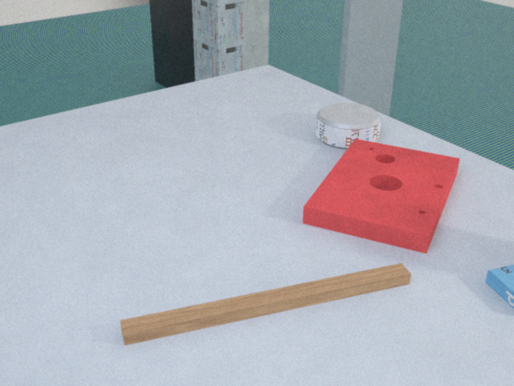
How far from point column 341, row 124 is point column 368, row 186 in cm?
14

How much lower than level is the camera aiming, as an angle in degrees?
30

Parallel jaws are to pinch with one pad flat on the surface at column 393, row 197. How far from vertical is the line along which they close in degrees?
0

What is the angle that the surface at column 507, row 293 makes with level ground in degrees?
89

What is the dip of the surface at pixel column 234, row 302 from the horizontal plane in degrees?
0

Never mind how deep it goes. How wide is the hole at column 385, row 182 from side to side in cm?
4

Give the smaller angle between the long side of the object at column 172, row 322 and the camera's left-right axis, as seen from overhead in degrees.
18

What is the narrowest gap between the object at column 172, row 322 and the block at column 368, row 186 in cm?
4

